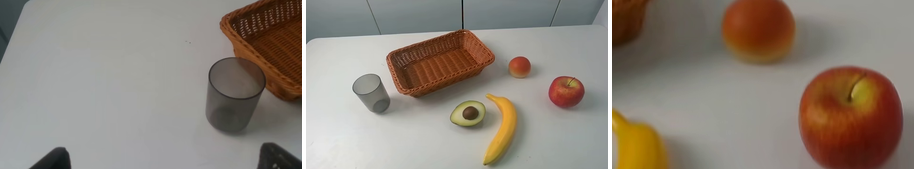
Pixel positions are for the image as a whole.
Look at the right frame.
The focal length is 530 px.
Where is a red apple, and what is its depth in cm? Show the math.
Position in the image: (850, 120)
Edges: (799, 120), (903, 120)
Apparent span = 903 − 799 = 104 px
Physical span ≈ 7.4 cm
Depth = focal length × physical span / apparent span = 530 × 7.4 / 104 = 37.7 cm
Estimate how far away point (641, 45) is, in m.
0.50
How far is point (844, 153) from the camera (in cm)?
36.9
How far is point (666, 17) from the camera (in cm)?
52.9
